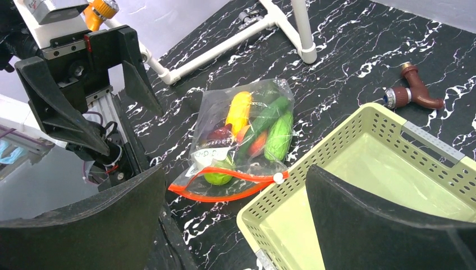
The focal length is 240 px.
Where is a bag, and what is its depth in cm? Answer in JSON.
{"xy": [243, 126], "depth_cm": 49.4}
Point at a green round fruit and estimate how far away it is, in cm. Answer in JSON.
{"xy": [215, 181], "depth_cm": 47.2}
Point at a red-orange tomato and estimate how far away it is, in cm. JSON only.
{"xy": [255, 150], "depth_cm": 44.9}
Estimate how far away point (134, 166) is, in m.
0.64
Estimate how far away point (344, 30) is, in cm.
59.6
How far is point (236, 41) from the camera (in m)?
0.69
